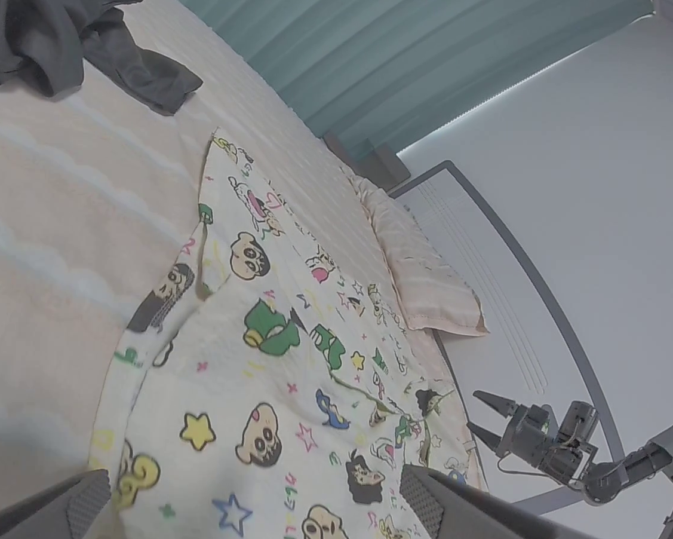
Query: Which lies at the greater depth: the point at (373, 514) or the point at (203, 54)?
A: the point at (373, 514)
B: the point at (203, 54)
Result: B: the point at (203, 54)
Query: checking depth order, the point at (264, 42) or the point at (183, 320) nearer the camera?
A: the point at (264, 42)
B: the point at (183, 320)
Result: B: the point at (183, 320)
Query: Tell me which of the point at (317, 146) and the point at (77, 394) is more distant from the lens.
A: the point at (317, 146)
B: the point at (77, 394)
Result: A: the point at (317, 146)
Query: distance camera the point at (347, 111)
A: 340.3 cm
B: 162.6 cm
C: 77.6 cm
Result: B: 162.6 cm
